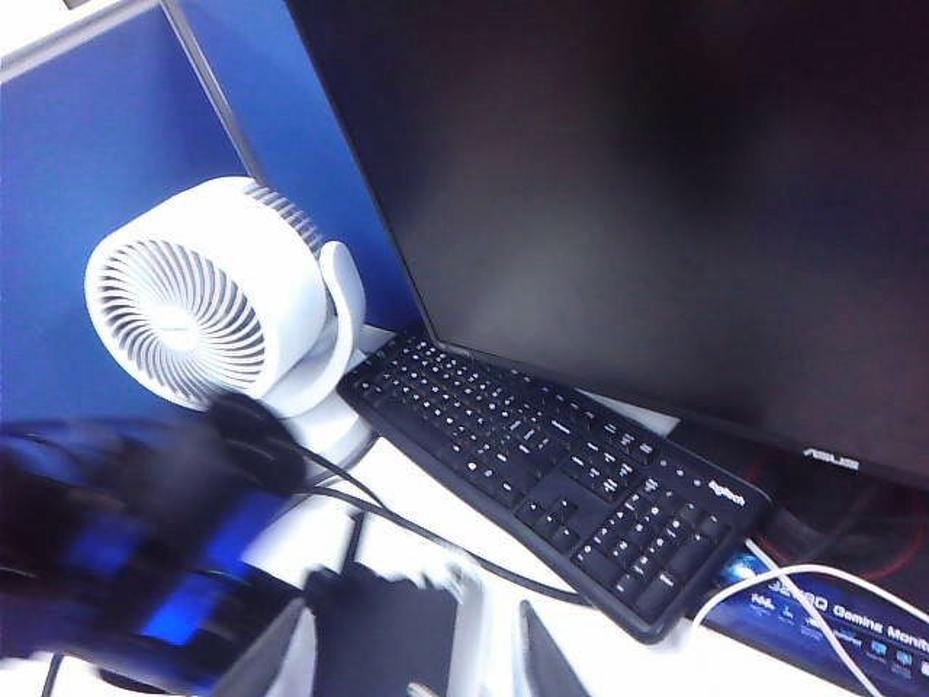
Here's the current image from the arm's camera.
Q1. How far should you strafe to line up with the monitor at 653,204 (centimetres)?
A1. 9.4 right

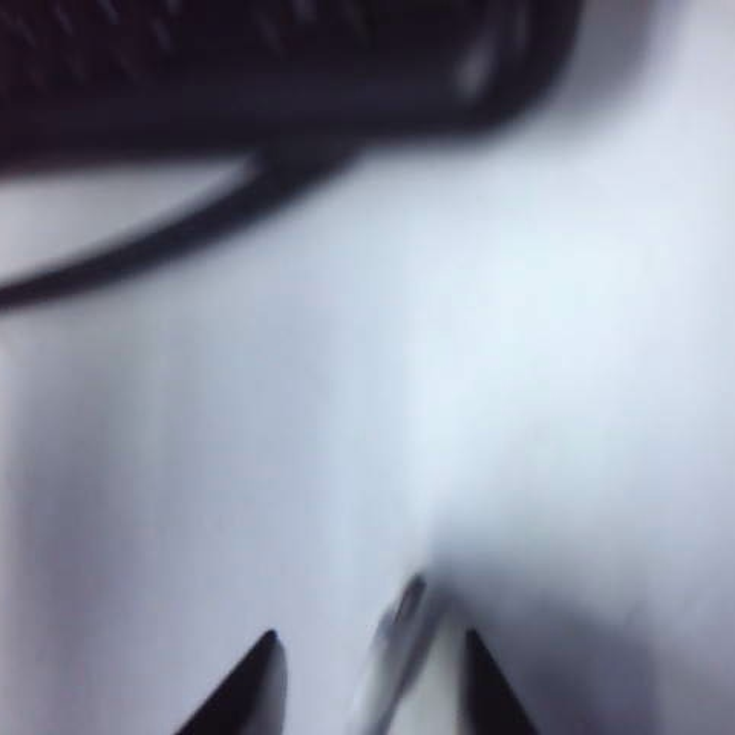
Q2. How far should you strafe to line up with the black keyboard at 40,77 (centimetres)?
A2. 8.4 left

